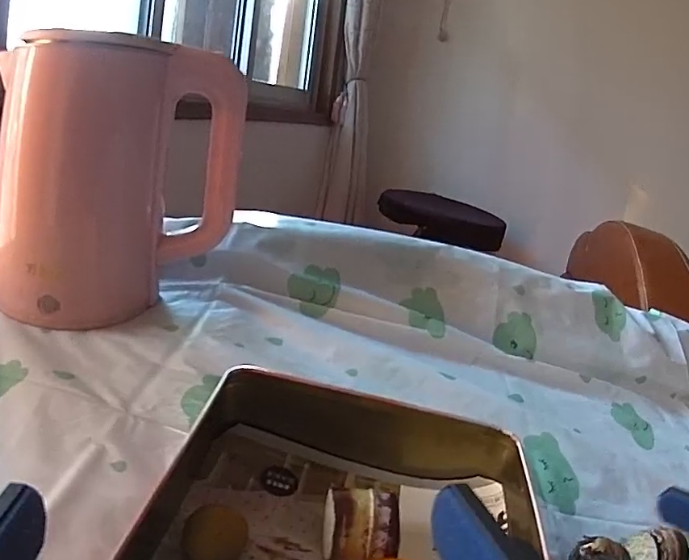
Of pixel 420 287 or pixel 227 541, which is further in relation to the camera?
pixel 420 287

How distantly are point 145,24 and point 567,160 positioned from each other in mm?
2004

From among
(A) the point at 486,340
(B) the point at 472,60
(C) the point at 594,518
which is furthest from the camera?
(B) the point at 472,60

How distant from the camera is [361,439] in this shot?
0.240m

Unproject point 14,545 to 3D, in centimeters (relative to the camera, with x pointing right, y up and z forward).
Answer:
(-6.4, -5.2, 7.2)

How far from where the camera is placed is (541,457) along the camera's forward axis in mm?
289

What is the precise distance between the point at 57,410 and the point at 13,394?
3.4 centimetres

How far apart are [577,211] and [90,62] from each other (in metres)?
2.494

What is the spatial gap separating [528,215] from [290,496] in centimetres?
247.5

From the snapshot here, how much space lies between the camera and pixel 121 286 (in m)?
0.335

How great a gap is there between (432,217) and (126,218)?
6.049 ft

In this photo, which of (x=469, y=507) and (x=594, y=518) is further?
(x=594, y=518)

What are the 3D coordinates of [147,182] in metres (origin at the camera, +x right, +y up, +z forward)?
(-0.138, 0.073, 0.332)

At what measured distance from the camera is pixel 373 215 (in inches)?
101.60

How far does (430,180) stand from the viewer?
2.561 metres

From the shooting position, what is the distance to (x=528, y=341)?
1.415ft

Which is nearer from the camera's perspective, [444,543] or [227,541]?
[444,543]

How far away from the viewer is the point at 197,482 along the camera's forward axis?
205 millimetres

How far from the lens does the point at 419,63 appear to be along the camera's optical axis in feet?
7.971

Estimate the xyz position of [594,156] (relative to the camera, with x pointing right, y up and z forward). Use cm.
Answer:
(129.4, 65.1, 224.4)

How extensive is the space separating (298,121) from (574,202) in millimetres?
1419

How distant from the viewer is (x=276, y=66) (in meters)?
1.987

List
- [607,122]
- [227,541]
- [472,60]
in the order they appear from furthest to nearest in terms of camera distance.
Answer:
[472,60] > [607,122] > [227,541]
